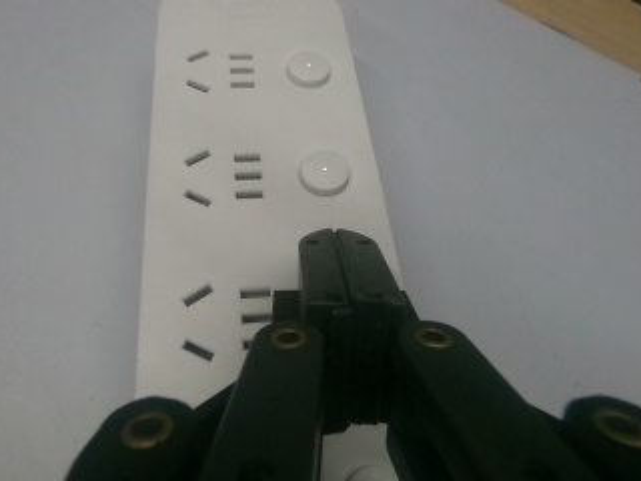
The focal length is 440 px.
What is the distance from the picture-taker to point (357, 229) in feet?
0.396

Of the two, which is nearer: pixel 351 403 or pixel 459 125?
pixel 351 403

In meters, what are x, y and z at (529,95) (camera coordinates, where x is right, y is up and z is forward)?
(0.093, 0.065, 0.202)

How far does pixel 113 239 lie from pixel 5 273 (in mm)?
34

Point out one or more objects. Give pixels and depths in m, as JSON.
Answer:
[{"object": "strip", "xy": [253, 171], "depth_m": 0.124}, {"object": "round buttons", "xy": [323, 173], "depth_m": 0.125}]

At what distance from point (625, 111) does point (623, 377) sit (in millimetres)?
126

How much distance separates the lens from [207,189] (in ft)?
0.391

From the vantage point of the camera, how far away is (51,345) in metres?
0.123

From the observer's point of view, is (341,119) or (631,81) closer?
(341,119)

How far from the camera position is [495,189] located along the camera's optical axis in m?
0.175

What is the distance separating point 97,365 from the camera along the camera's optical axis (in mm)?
122

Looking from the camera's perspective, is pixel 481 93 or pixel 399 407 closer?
pixel 399 407

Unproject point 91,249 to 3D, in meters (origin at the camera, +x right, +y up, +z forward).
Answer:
(-0.076, -0.003, 0.138)

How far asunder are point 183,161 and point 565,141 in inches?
6.33

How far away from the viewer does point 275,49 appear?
14.8 cm

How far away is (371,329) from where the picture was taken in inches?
2.63

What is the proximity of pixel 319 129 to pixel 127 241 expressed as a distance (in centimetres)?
7.3

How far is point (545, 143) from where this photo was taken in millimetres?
190
